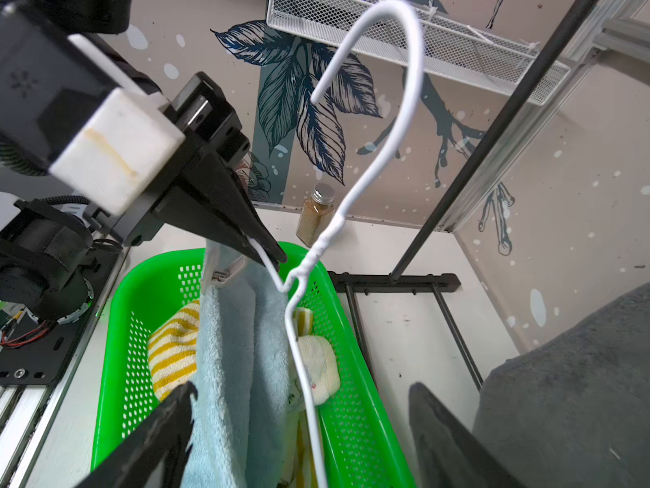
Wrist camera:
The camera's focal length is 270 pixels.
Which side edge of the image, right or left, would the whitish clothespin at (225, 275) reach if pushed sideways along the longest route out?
right

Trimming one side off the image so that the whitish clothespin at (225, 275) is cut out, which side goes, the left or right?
left

